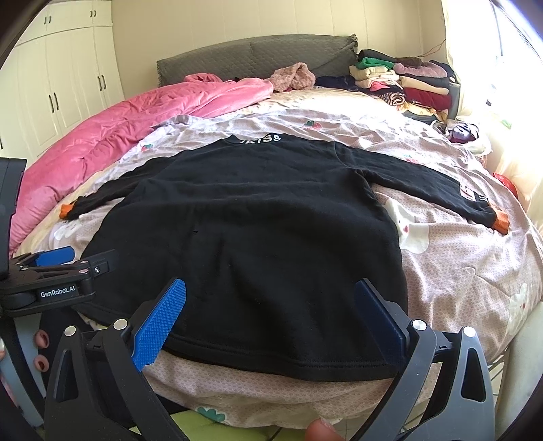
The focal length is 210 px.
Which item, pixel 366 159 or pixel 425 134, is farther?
pixel 425 134

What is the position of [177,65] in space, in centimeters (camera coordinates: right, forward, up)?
(-100.8, 163.6, 171.6)

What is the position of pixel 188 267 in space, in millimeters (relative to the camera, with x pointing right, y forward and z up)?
(-88, 212, -48)

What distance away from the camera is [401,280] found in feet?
0.551

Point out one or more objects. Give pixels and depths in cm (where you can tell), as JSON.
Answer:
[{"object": "orange cuff", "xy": [502, 222]}, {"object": "grey headboard", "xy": [257, 57], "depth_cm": 159.9}]

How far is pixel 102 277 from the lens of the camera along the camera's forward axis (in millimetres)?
201

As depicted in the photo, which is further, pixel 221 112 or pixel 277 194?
pixel 221 112

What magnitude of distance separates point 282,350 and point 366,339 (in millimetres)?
75

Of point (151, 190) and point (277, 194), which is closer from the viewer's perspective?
point (277, 194)

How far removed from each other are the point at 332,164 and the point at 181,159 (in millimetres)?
328

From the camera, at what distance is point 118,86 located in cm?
177.9

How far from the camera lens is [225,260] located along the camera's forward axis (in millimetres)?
216

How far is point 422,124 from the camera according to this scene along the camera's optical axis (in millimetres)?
571

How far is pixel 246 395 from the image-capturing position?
137mm

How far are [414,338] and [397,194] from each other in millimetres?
261

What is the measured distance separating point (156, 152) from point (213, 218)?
17.66 inches

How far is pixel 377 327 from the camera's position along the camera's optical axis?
0.251 ft

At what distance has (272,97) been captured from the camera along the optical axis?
121.6 centimetres
